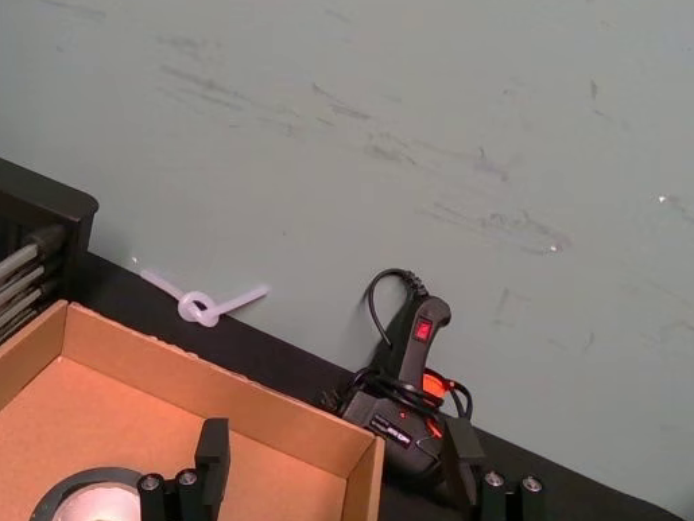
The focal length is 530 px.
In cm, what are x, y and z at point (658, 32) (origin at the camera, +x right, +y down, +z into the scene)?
(15.6, -11.5, 27.7)

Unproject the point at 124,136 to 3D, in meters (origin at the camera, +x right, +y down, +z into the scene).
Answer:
(-0.154, -0.086, 0.361)

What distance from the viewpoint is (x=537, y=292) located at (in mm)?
346

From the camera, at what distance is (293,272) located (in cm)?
37.6

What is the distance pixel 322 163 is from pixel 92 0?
6.98 inches

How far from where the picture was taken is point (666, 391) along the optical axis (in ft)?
1.167

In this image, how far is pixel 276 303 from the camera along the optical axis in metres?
0.390

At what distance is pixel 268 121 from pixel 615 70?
0.645 ft

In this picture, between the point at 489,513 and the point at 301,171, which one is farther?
the point at 301,171

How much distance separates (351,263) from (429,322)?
0.221 feet

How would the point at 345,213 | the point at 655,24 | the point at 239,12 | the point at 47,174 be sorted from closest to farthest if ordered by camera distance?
the point at 655,24 → the point at 239,12 → the point at 345,213 → the point at 47,174

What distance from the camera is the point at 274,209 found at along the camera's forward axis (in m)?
0.360

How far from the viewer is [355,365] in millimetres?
398

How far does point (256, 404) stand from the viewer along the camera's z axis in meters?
0.299

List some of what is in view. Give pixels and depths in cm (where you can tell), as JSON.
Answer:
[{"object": "red switch", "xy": [423, 330], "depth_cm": 33.4}, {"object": "brown box", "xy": [220, 409]}, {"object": "white zip tie", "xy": [205, 304]}]

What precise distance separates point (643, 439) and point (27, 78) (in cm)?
49.7

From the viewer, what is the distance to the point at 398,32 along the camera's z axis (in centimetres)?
30.1

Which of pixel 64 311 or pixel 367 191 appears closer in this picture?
pixel 64 311
